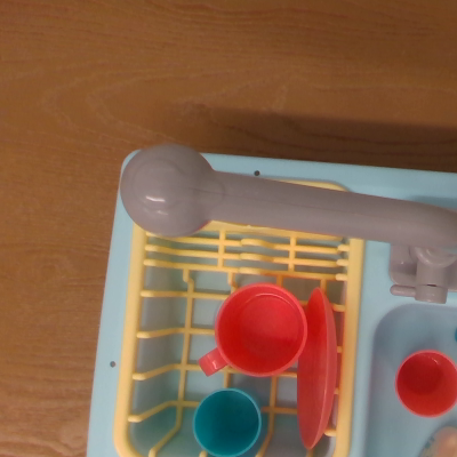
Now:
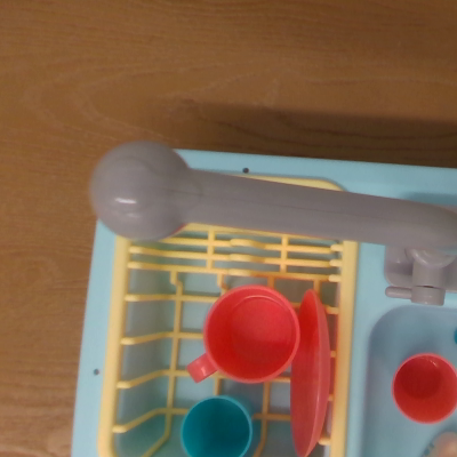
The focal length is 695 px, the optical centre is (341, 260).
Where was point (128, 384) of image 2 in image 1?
[143, 376]
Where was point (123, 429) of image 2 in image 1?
[138, 418]
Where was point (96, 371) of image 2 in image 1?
[112, 363]
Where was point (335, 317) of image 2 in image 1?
[341, 314]
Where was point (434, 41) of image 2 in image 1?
[438, 51]
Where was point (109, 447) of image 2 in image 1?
[124, 435]
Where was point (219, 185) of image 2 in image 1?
[242, 186]
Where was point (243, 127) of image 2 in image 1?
[253, 131]
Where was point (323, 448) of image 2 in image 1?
[329, 439]
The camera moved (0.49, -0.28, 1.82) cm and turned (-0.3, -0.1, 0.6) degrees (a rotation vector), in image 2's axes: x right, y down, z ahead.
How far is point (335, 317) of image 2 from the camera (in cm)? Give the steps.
In image 1: (341, 314)
Lens distortion: small
Corrected for the turn = (341, 314) rotated by (0.3, 0.1, -0.6) degrees = (343, 310)
Disparity in x = 343 - 335 = 8 px, too small to triangulate
Depth by eye ~ 41.0 cm
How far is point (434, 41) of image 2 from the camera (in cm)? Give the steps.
In image 1: (438, 51)
Lens distortion: small
Corrected for the turn = (438, 51) rotated by (0.3, 0.1, -0.6) degrees = (437, 46)
Disparity in y = 46 - 41 = 5 px, too small to triangulate
Depth by eye ~ 51.8 cm
